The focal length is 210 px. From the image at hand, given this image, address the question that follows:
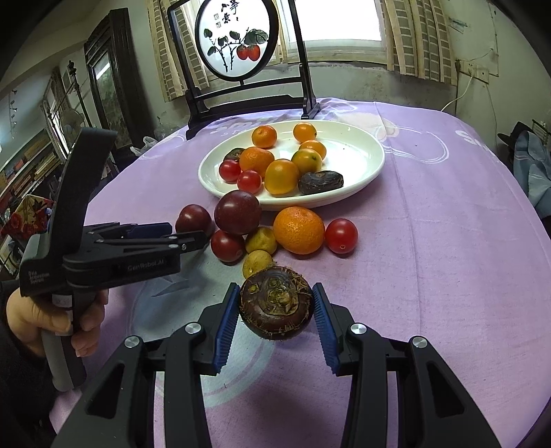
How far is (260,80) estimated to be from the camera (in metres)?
0.928

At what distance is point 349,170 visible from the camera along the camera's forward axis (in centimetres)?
25.7

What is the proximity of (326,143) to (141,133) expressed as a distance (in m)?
1.560

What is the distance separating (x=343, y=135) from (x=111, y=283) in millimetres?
360

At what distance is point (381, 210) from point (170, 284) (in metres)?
0.229

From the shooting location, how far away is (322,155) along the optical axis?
0.856 ft

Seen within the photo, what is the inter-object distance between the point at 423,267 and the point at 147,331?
251 mm

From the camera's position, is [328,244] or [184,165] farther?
[184,165]

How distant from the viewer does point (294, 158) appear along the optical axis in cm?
23.5

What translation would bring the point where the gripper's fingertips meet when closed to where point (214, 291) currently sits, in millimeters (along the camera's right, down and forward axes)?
(-55, 13, 45)

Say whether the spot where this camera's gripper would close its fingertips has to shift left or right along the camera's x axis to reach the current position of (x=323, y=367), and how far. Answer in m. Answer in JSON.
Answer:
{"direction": "right", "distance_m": 0.030}

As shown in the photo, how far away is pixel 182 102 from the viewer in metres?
1.151

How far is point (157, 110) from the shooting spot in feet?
4.095

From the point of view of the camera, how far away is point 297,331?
99 millimetres

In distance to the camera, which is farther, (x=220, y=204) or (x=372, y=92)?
(x=372, y=92)

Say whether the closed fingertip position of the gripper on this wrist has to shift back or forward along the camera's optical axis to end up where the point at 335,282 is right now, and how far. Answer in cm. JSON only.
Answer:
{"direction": "forward", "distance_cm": 3.3}

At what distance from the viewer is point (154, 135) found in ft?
4.396

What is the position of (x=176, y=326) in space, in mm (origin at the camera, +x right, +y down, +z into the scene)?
(-85, 78, 154)

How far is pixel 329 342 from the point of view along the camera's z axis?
0.076 meters

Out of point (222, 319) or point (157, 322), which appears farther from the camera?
point (157, 322)

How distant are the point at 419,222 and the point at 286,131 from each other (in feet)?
0.909

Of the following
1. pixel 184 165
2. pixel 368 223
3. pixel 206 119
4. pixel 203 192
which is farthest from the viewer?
pixel 206 119

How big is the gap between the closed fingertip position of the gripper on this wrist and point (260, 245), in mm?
58

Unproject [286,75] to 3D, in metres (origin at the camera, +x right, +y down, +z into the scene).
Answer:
(0.051, -0.828, 0.879)

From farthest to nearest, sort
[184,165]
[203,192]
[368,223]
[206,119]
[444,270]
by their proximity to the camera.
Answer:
1. [206,119]
2. [184,165]
3. [203,192]
4. [368,223]
5. [444,270]

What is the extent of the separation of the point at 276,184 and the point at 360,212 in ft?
0.308

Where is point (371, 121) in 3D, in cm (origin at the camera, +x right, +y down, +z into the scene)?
(19.5, -23.3, 36.0)
